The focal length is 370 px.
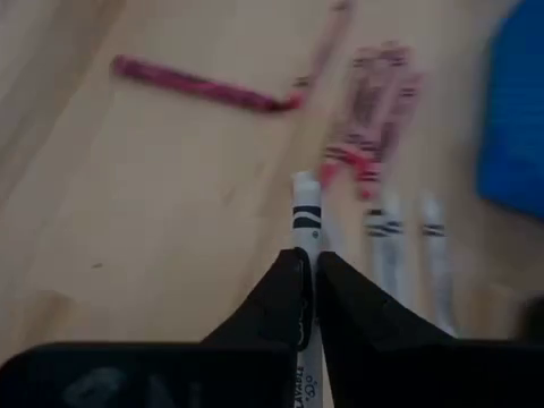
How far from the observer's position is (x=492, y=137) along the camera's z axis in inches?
8.50

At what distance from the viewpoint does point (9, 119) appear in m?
0.17

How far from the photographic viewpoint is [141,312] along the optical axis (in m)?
0.17

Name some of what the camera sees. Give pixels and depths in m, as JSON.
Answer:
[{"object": "grey-white crayon", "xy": [305, 227], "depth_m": 0.109}]

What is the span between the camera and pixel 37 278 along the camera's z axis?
0.16 metres

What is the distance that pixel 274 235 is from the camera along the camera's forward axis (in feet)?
0.61

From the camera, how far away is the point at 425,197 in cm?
21.0

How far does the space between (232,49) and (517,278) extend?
210mm

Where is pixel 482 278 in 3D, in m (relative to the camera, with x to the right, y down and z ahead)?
(0.119, 0.042, 0.206)

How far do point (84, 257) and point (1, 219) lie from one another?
0.04 m

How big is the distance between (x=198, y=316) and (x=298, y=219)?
3.50 inches

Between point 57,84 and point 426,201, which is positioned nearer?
point 57,84

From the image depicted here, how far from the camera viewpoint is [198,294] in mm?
174

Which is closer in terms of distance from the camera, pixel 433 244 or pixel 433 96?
pixel 433 244

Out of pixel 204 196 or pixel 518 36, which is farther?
pixel 518 36

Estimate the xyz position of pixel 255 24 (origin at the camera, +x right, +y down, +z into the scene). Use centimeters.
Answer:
(-1.0, -10.4, 21.4)

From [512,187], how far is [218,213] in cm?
15.3

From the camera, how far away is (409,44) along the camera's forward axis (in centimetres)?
23.3
